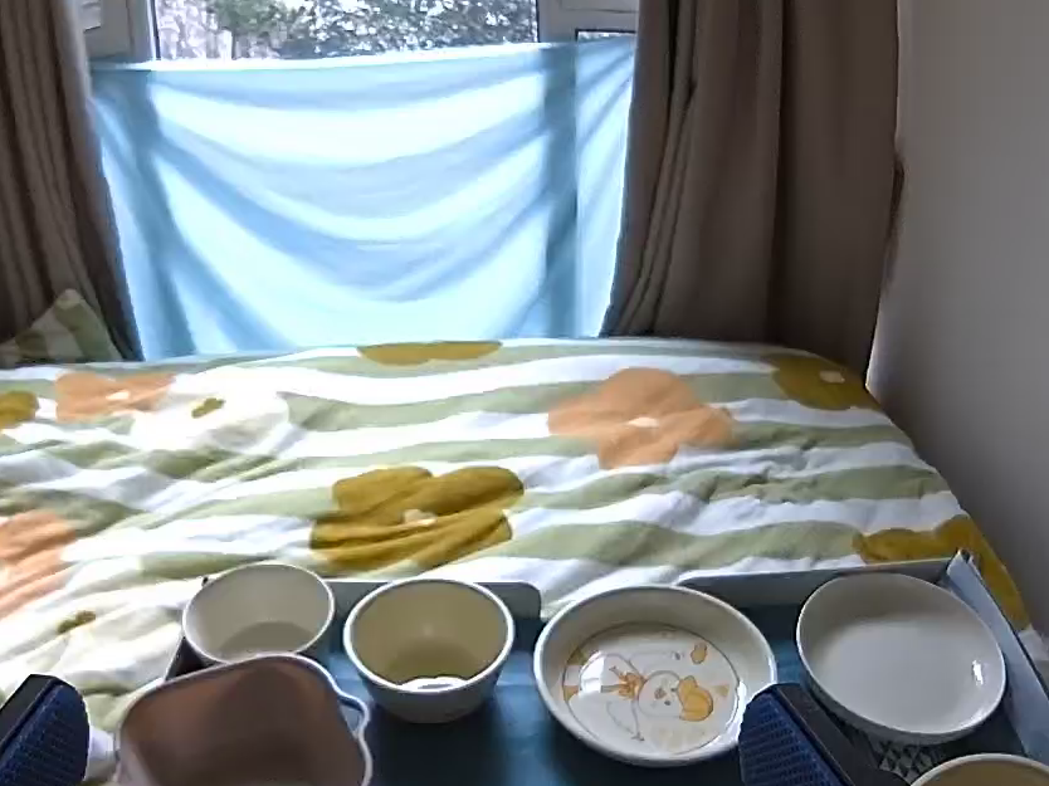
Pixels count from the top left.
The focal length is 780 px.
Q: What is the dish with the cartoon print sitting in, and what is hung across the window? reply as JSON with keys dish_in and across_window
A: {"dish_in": "blue tray", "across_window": "light blue cloth"}
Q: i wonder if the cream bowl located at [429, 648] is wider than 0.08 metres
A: Yep
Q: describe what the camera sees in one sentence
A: A gripper camera view of several bowls and dishes in a blue tray, with a striped floral bed behind and a window partly covered by light blue cloth between brown curtains.
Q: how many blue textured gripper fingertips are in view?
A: two
